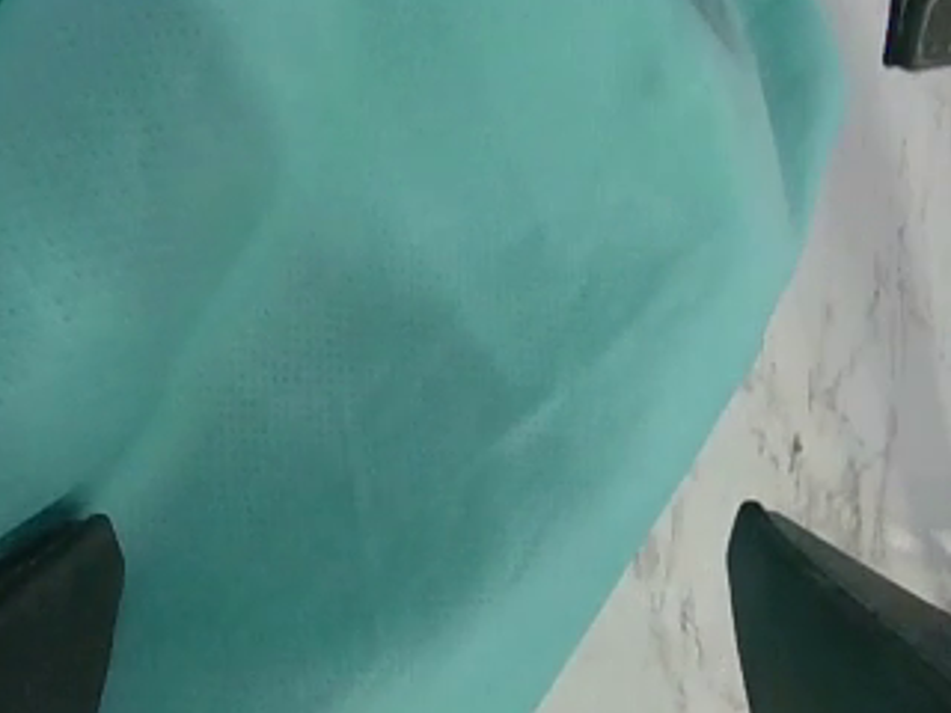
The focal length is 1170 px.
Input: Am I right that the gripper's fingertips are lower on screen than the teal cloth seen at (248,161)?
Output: Yes.
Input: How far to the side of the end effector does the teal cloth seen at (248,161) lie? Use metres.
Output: My estimate is 0.02 m left.
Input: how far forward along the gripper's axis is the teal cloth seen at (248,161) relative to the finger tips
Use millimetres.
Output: Roughly 22 mm ahead of the tips.
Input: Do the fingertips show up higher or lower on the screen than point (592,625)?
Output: In the image, the fingertips appear higher than point (592,625).
